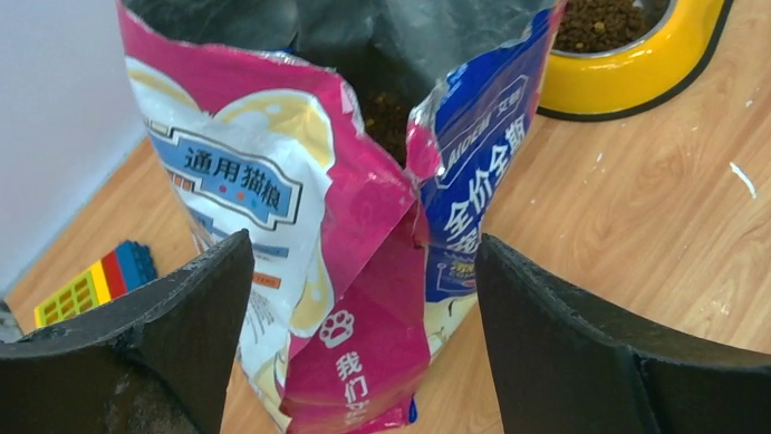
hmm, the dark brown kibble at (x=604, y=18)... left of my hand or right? right
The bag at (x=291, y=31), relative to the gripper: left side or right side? left
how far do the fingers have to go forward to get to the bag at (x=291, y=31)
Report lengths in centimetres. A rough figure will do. 17
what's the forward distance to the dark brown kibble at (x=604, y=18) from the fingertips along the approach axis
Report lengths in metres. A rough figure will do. 0.33
